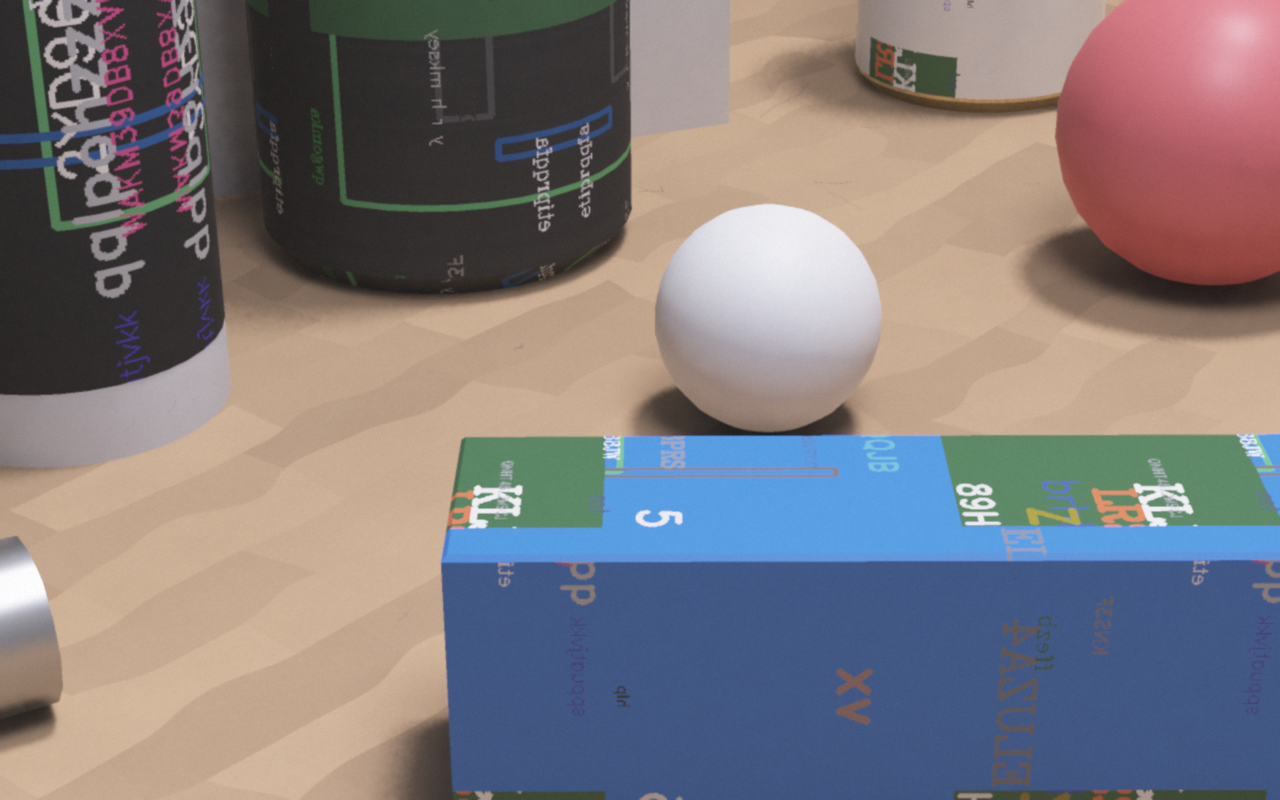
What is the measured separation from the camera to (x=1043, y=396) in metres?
0.46

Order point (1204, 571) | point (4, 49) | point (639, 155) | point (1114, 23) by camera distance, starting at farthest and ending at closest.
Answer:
point (639, 155), point (1114, 23), point (4, 49), point (1204, 571)

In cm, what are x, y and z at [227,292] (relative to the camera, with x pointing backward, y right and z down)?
(-50.8, -9.0, -2.3)

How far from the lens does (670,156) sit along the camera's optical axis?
22.94 inches

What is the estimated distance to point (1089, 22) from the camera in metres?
0.61

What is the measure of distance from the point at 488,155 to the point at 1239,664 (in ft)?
0.73

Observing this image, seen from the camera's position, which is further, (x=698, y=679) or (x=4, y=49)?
(x=4, y=49)

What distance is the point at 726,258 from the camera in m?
0.42

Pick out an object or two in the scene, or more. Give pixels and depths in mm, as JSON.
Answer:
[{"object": "ball", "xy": [768, 318], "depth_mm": 419}]

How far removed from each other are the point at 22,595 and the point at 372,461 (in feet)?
0.33

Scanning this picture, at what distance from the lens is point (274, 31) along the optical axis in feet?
1.61

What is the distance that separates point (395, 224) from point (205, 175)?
0.205 ft

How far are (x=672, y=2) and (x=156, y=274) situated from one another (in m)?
0.20

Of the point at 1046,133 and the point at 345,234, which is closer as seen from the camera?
the point at 345,234

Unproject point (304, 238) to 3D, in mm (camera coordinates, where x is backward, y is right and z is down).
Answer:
(-506, -73, -35)

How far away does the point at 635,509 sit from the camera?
31.9cm

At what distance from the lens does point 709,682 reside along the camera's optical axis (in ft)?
1.04

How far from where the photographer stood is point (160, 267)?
1.407ft
